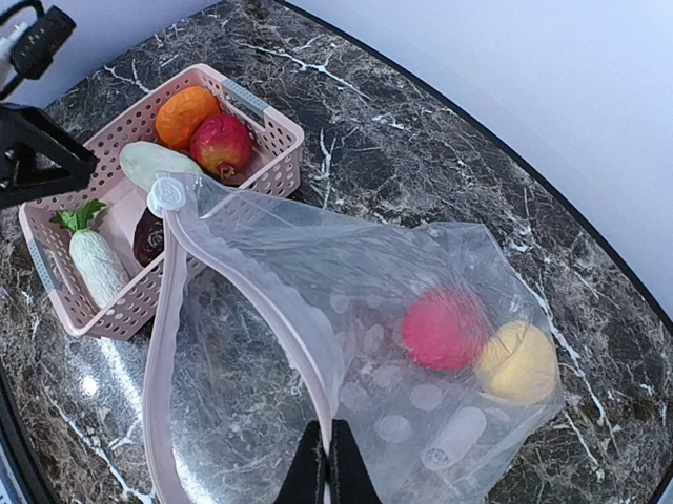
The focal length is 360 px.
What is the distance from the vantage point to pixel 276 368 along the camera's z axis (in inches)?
12.99

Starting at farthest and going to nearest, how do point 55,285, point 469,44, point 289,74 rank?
point 289,74, point 469,44, point 55,285

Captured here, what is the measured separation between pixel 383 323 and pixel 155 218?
0.802ft

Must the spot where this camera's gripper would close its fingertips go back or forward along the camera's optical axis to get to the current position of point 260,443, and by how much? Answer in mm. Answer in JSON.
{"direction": "forward", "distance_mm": 207}

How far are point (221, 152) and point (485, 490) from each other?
0.442 metres

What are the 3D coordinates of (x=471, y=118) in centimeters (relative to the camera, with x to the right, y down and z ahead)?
(20.7, -19.2, 46.2)

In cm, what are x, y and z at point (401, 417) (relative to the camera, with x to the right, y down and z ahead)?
(6.8, 15.1, 30.4)

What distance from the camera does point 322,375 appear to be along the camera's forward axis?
0.304 feet

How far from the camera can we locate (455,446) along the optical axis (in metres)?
0.291

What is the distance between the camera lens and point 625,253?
36.1 centimetres

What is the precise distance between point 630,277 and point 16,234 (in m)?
0.864

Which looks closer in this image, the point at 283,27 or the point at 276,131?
the point at 276,131

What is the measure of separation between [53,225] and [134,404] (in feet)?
0.786

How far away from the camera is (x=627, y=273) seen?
0.358m

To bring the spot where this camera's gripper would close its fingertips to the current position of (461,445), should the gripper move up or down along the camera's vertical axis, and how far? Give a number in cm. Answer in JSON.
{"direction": "down", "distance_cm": 13.0}

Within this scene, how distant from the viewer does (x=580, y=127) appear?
0.337 meters

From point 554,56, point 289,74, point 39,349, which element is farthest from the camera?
point 289,74

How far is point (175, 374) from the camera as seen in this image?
32.5 cm

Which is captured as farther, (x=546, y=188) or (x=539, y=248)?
(x=546, y=188)

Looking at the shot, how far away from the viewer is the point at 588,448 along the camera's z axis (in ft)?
0.912

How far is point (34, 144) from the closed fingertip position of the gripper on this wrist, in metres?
0.236

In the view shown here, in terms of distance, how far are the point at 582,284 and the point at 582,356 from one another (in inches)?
3.43

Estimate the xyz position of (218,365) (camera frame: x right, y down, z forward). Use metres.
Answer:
(-0.106, 0.111, 0.331)

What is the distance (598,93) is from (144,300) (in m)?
0.524

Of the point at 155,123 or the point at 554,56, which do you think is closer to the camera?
the point at 554,56

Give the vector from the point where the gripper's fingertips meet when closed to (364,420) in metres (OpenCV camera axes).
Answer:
(0.034, 0.101, 0.210)

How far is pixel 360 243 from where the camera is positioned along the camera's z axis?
1.246 ft
